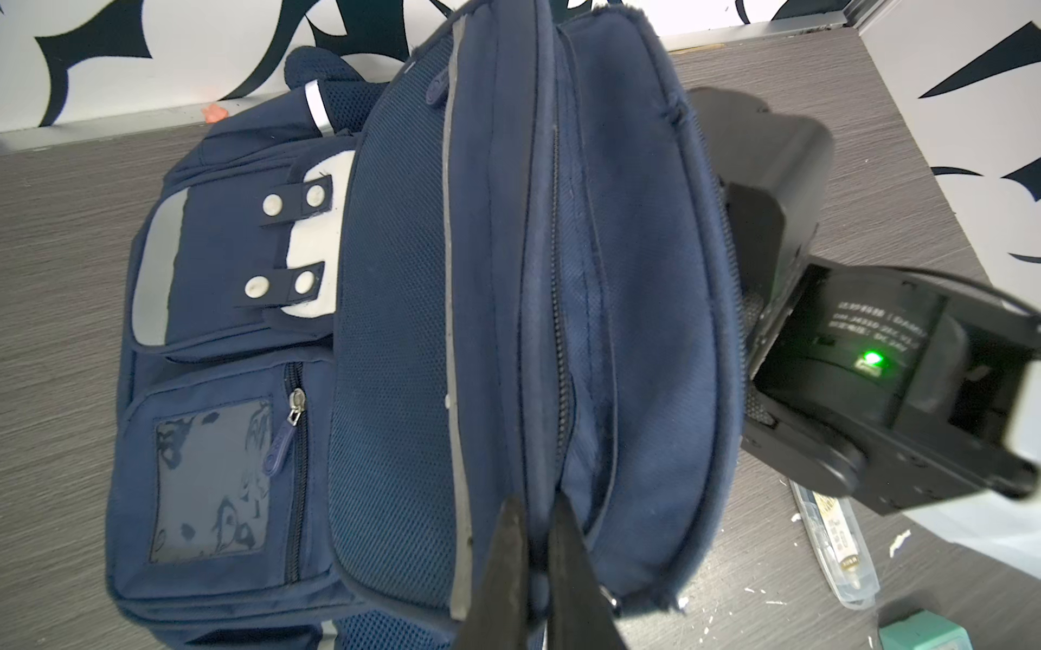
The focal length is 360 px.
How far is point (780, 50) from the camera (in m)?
0.50
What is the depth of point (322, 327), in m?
0.24
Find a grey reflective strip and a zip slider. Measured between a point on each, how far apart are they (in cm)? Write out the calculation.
Grey reflective strip: pixel (149, 310), depth ≈ 24.6 cm
Zip slider: pixel (298, 400), depth ≈ 24.0 cm
Difference across the image ≈ 11.9 cm
Depth difference = 24.6 − 24.0 = 0.6 cm
Straight-line distance = √(difference across the image² + depth difference²) = √(11.9² + 0.6²) = 11.9 cm
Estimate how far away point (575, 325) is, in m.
0.10
